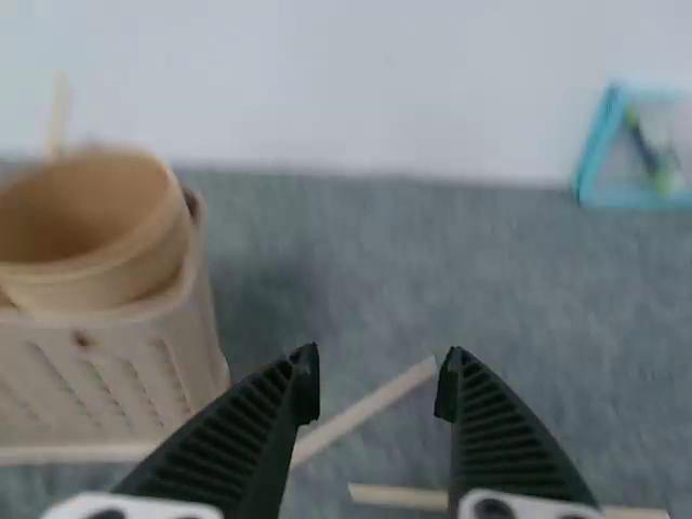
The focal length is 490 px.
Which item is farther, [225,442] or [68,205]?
[68,205]

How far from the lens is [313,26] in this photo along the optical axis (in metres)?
0.40

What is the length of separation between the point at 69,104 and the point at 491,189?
0.41 m

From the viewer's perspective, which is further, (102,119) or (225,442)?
(102,119)

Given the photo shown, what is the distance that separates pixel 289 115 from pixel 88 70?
0.17 meters

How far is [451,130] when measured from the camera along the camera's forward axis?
47.3 centimetres

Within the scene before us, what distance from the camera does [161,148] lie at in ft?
1.58

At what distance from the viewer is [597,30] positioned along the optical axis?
40.4cm

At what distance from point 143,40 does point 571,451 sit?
0.45 m

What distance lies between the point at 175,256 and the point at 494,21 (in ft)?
1.09

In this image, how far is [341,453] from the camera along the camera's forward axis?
0.31m

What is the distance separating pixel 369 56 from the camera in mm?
418

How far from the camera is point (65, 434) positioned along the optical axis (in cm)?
28.1

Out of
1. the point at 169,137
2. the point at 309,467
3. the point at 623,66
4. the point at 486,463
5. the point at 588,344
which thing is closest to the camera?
the point at 486,463

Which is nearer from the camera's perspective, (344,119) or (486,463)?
(486,463)

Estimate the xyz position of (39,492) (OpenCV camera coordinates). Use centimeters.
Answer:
(-18.1, 13.2, 27.6)

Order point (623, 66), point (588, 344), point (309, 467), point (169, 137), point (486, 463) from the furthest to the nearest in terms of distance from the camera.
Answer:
point (169, 137), point (623, 66), point (588, 344), point (309, 467), point (486, 463)

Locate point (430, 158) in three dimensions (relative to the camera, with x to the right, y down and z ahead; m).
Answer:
(0.076, -0.104, 0.497)

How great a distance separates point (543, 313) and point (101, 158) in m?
0.33

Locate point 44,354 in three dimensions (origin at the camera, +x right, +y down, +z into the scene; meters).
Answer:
(-0.132, 0.040, 0.207)

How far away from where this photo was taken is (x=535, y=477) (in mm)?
81

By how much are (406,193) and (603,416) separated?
0.26m

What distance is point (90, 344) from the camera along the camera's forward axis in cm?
20.3
